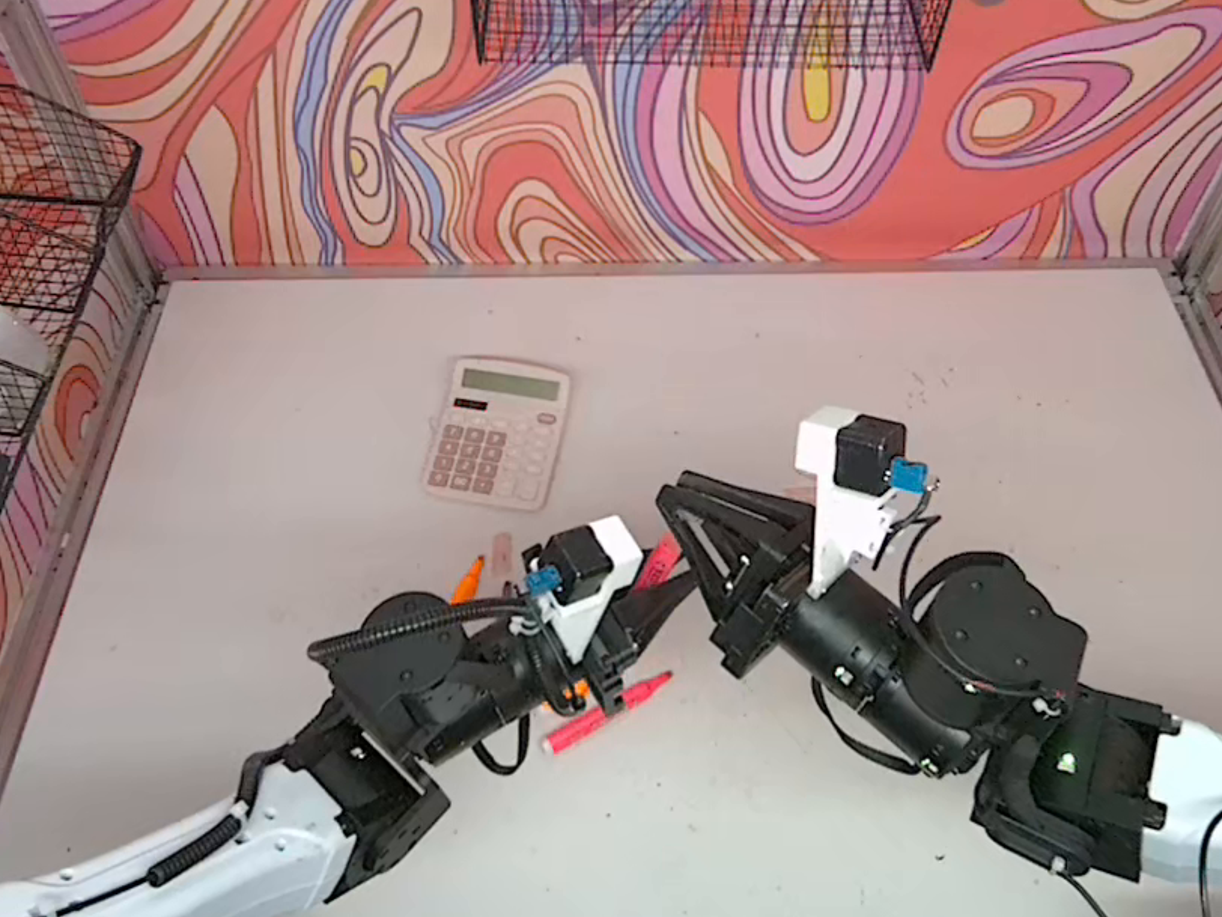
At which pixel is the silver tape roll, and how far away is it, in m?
(18, 335), 0.747 m
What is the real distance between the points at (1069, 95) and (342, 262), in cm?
80.7
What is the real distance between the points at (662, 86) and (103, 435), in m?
0.680
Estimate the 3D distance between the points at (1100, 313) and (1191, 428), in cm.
17.3
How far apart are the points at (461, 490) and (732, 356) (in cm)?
32.2
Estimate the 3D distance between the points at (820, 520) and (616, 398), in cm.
57.9
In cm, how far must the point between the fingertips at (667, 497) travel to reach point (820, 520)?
11.3
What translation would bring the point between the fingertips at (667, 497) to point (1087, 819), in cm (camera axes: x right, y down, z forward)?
18.9, 13.5, -12.7
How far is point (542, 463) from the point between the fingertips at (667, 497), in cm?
42.8
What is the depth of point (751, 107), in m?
1.142
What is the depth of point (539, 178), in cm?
119.0
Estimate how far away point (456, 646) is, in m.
0.579
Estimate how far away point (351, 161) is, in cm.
116.7
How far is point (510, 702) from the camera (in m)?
0.643
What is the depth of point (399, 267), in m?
1.261
